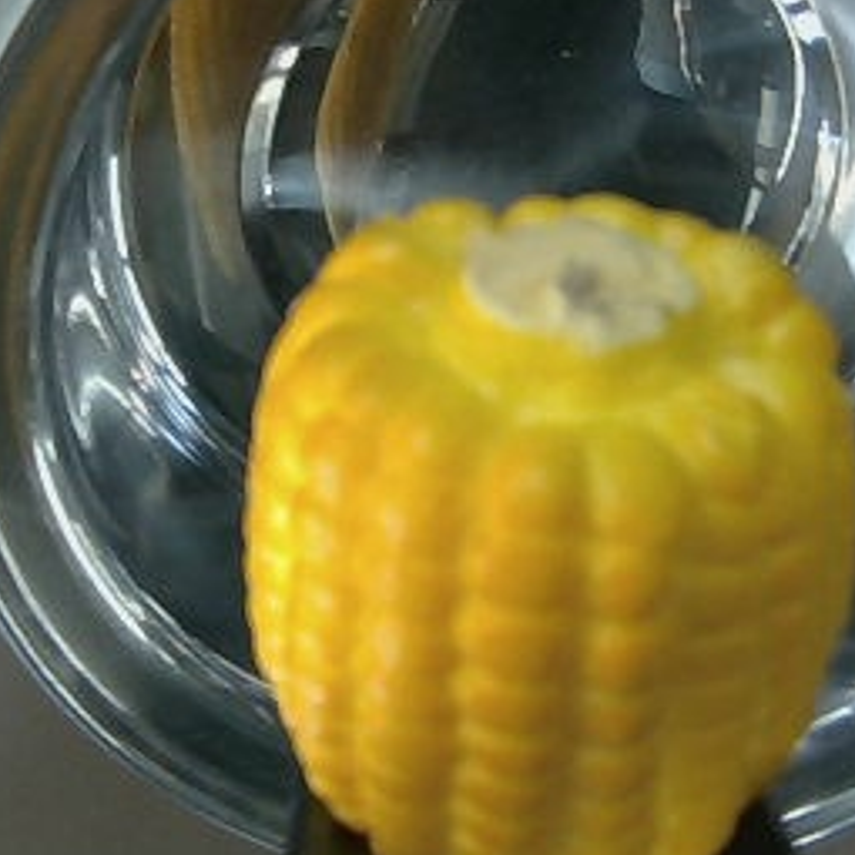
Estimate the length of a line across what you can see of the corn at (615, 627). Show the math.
Actual size: about 4.6 cm
Opposite edges: (253, 627), (839, 627)
Size in the image = 839 - 253 = 586 px
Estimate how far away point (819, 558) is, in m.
0.114
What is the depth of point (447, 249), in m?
0.121
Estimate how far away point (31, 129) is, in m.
0.232
